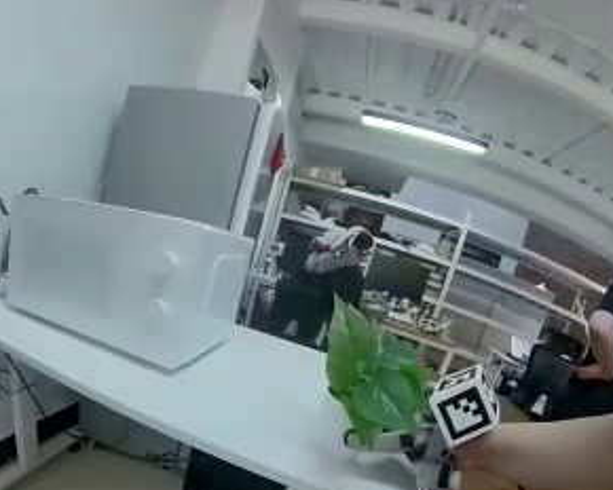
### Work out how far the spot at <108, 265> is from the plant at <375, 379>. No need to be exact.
~0.4 metres

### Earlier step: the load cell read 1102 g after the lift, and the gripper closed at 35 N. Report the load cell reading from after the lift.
1102 g

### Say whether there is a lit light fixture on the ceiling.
Yes, a long light on the ceiling is lit.

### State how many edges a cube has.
12 edges

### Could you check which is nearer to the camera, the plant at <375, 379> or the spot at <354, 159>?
The plant at <375, 379>

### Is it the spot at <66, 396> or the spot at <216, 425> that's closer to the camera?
The spot at <216, 425>

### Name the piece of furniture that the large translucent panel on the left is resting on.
a white table

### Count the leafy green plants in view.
There is one leafy green plant.

